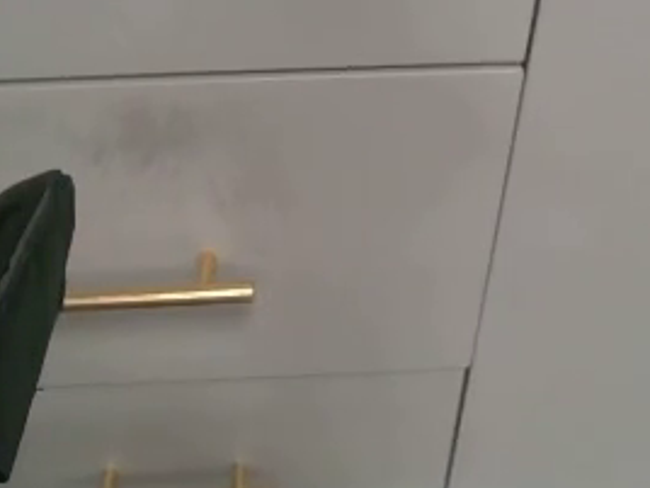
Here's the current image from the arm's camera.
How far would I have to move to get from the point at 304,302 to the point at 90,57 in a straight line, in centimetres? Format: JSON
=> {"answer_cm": 20.2}
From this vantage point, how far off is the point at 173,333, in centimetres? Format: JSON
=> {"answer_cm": 49.0}
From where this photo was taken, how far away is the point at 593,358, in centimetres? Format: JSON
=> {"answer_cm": 55.8}
